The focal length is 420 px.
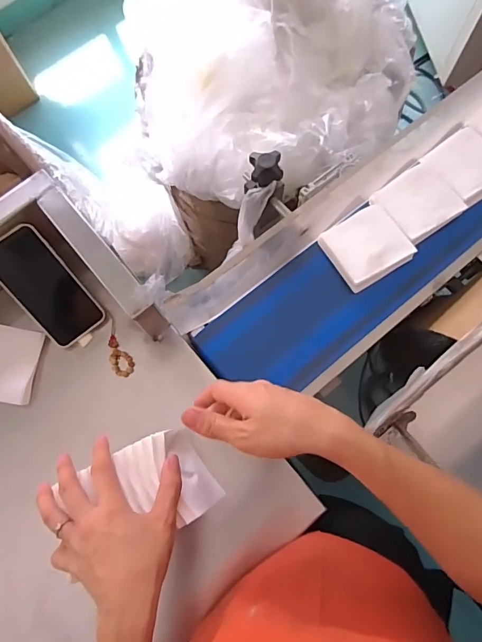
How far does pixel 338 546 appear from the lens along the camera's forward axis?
0.45 metres

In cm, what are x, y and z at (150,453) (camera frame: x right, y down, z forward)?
(-9.3, 13.7, 43.6)

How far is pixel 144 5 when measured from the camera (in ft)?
3.14

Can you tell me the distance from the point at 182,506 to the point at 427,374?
0.966ft

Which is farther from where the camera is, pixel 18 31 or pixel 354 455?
pixel 18 31

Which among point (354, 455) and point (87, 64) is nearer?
point (354, 455)

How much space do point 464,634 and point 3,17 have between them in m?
2.52

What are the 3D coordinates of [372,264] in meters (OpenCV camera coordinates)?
(0.173, -0.075, 0.559)

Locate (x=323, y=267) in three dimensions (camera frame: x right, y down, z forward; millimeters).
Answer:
(113, -73, 581)

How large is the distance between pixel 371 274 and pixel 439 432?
2027 millimetres

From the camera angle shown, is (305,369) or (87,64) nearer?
(305,369)

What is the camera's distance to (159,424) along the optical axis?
53.5 cm

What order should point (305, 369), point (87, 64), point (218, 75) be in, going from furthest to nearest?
point (87, 64)
point (218, 75)
point (305, 369)

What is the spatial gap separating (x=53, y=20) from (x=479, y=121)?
7.189 ft

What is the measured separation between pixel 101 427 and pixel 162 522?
18.9 centimetres

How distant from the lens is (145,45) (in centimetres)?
100.8

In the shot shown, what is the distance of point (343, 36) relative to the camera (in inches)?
30.74

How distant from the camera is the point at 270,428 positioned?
359mm

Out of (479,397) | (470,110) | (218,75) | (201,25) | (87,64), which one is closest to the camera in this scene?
(470,110)

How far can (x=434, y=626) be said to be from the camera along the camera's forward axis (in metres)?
0.39

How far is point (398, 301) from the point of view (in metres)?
0.57

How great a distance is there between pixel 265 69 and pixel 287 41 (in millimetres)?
59

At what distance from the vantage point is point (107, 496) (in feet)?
1.30
